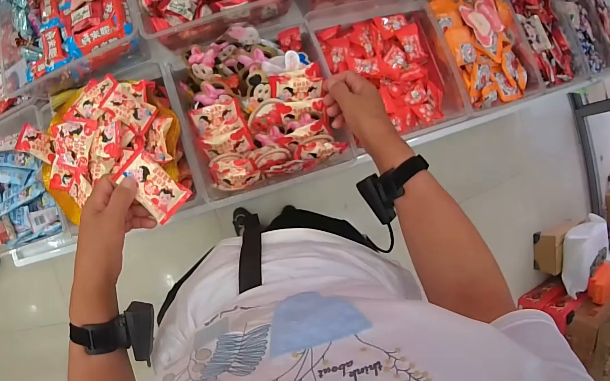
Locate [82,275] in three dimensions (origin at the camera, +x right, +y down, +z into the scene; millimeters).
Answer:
(-234, 95, 308)

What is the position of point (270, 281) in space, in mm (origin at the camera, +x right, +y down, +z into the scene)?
(-34, 97, 358)

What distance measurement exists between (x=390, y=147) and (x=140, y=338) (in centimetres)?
38.3

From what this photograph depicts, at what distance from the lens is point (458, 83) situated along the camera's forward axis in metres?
0.585

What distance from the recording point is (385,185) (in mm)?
448

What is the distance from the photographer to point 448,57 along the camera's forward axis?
58.2cm

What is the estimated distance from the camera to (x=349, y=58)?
0.610m

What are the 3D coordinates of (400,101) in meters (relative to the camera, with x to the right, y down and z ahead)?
(0.196, -0.171, 0.654)

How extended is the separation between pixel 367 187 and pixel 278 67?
0.794 feet

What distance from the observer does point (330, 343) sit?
0.211 meters

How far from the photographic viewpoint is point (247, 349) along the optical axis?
8.77 inches

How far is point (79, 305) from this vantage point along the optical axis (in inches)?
11.84

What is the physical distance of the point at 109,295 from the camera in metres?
0.332

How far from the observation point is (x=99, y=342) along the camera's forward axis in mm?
303

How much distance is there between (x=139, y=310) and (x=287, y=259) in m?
0.178

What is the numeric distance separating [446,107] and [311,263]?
472 millimetres
